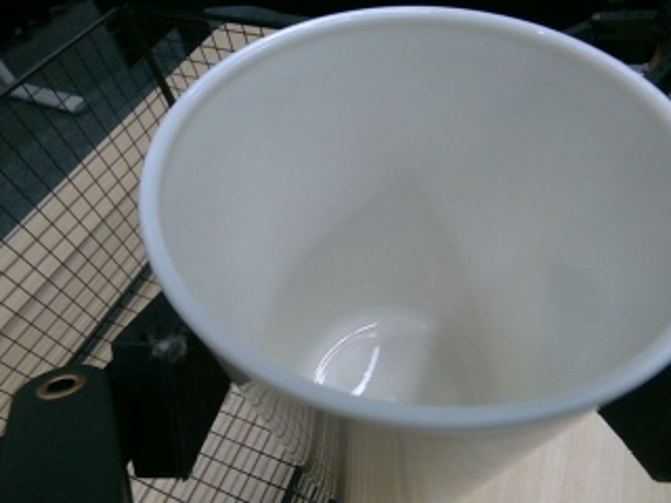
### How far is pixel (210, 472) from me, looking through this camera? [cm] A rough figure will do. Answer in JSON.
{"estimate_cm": 27}

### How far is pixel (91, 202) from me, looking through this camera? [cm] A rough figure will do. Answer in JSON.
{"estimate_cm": 42}

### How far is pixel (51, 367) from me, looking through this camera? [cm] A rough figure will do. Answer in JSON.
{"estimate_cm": 32}

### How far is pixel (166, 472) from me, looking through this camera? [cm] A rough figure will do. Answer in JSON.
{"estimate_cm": 7}

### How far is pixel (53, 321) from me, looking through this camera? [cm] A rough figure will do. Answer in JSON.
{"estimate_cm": 34}

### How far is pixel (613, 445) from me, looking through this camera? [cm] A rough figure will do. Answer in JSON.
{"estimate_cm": 25}

